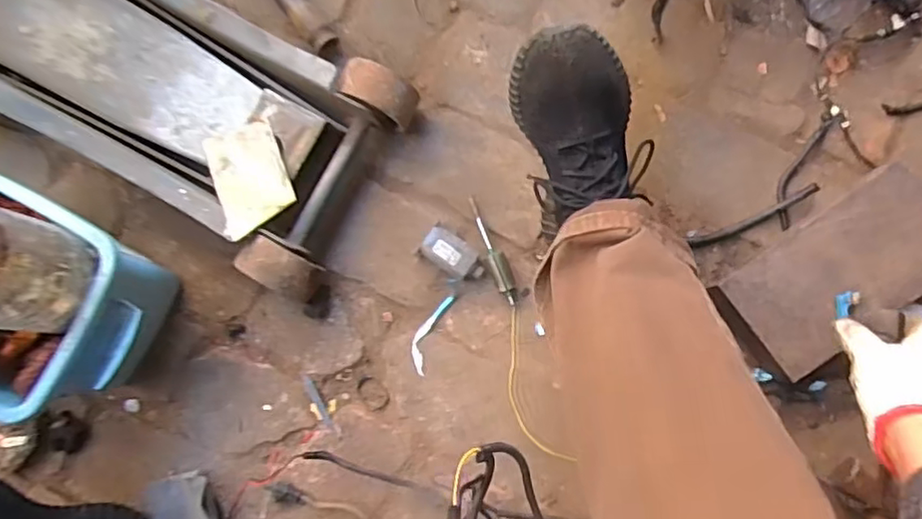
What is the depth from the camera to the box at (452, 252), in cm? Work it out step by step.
Edge pixels: (426, 235), (482, 275)
True size across the line of sight ≈ 7.5 cm
Size in pixels = √((482 − 426)² + (275 − 235)²) = 69 px
Focal length ≈ 630 px
Depth = focal length × true size / size in pixels = 630 × 7.5 / 69 = 68.5 cm
